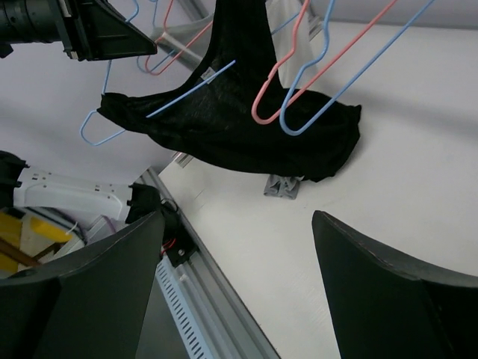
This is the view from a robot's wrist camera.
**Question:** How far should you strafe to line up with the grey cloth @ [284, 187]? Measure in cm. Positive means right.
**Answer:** 9.2

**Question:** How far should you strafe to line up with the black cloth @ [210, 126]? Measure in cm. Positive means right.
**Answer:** -4.5

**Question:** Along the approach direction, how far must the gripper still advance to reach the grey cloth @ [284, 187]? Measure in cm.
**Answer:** 28.7

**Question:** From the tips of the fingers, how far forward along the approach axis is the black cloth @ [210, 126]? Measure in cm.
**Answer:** 27.2

